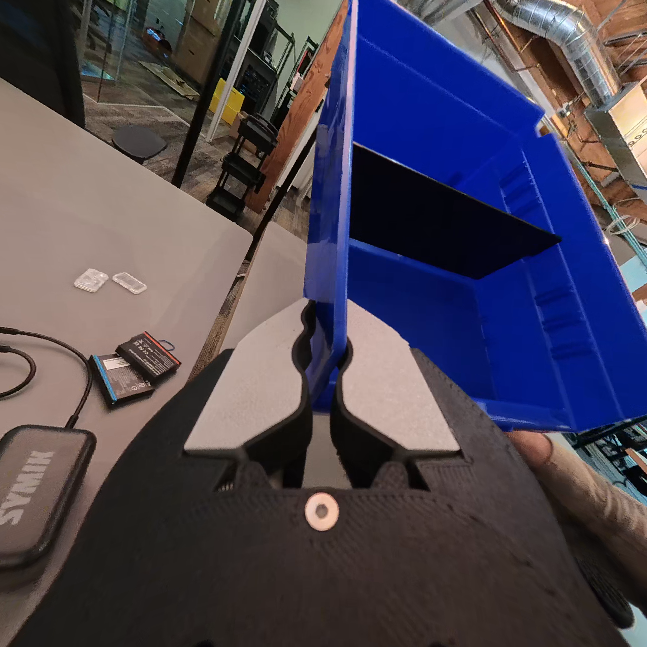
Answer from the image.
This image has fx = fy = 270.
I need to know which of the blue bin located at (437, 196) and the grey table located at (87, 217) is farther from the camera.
grey table
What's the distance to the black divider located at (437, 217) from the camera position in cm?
20.9
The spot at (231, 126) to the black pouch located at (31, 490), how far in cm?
536.3
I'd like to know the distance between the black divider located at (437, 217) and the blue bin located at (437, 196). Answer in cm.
2.0
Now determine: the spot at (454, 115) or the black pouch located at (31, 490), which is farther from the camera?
spot at (454, 115)
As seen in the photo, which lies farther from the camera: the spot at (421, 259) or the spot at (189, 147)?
spot at (189, 147)
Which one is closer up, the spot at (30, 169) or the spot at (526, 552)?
spot at (526, 552)
